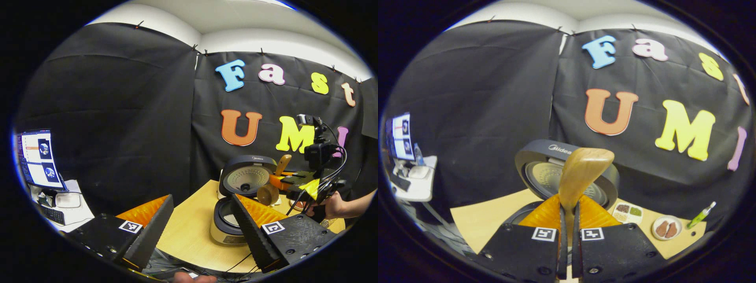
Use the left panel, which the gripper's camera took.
Q: Distance of the open rice cooker @ (223,222) from camera < 600 mm?
A: yes
Q: What's the range from the camera to pixel (268,150)? Give it in mm. Tell me briefly.
A: Roughly 784 mm from the viewpoint.
Q: What's the spatial distance between pixel (268,150) and the open rice cooker @ (223,222)? Give it in mm. Tell me briefly.
A: I'd say 705 mm.
